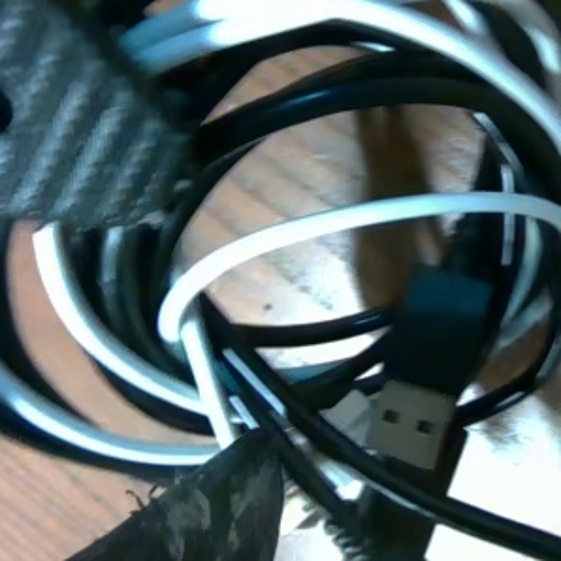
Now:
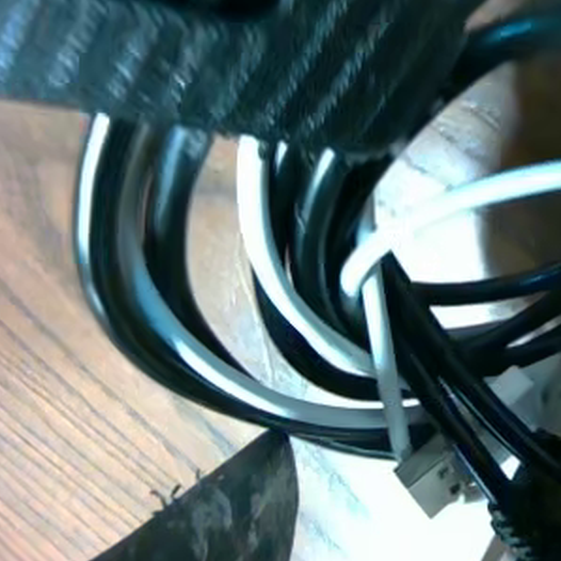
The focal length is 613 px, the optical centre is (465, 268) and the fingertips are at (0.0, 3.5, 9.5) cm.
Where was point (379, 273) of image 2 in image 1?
[199, 319]
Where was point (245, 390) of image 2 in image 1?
[93, 439]
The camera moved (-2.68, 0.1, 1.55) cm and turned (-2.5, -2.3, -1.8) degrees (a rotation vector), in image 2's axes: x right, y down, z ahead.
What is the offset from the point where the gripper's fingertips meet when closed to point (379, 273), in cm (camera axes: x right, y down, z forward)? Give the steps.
Same point in image 1: (199, 319)
Lens distortion: small
Without the rotation = (199, 319) rotated by (2.5, 2.3, 1.8) degrees = (227, 284)
Parallax in x = 227 - 379 = -152 px
Pixels from centre = 227 - 465 = -238 px
Depth = (focal length · move right - pixels from centre · move ahead) / parallax = (613 · (-2.68) - (-238) · 1.55) / (-152) = (-1642.84 - (-368.9)) / (-152) = -1273.94 / (-152) = 8.4 cm
Right of the camera = (x - centre x) · depth / focal length = (379 - 465) · 8.4 / 613 = -1.2 cm
Down from the camera = (y - centre y) · depth / focal length = (273 - 268) · 8.4 / 613 = 0.1 cm
From the fingertips = (right, down, depth) - fingertips = (-1.2, 0.1, 8.4) - (0.0, 3.5, 9.5) = (-1.2, -3.4, -1.1) cm
Between the fingers? no
